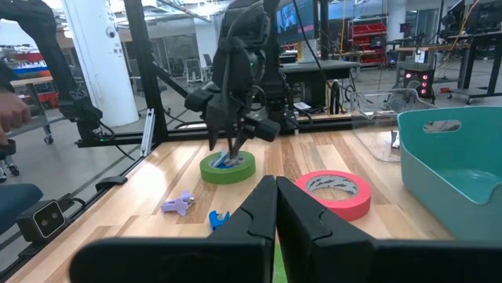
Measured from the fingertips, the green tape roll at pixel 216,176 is 40.9 cm away.
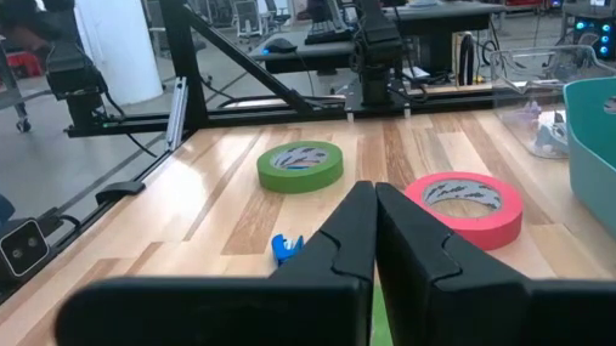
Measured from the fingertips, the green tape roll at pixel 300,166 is 42.1 cm away.
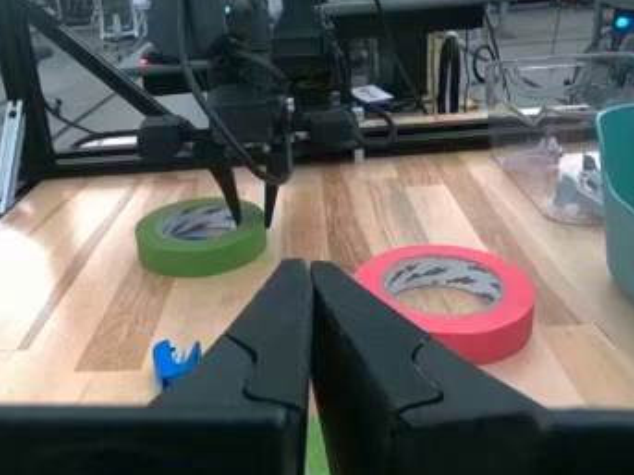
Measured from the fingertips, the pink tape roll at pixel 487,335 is 29.2 cm away.
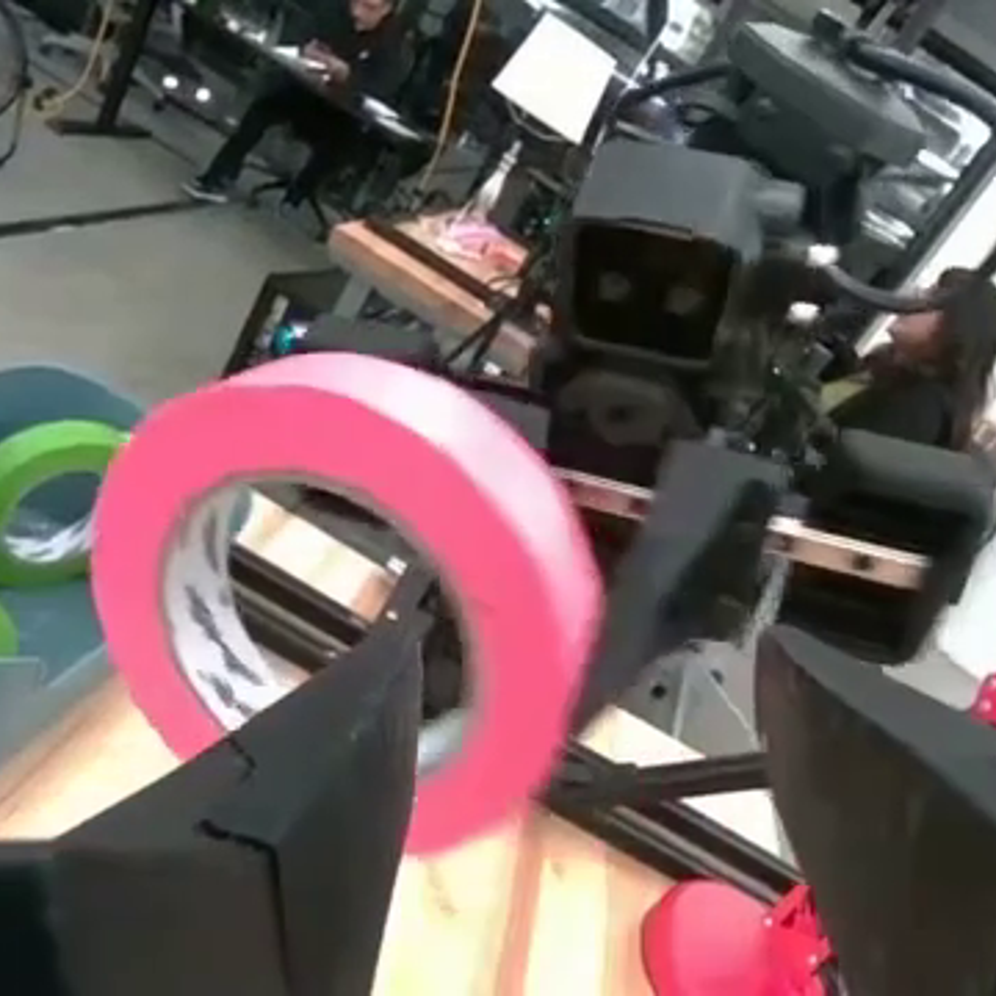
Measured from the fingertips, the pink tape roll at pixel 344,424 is 8.3 cm away.
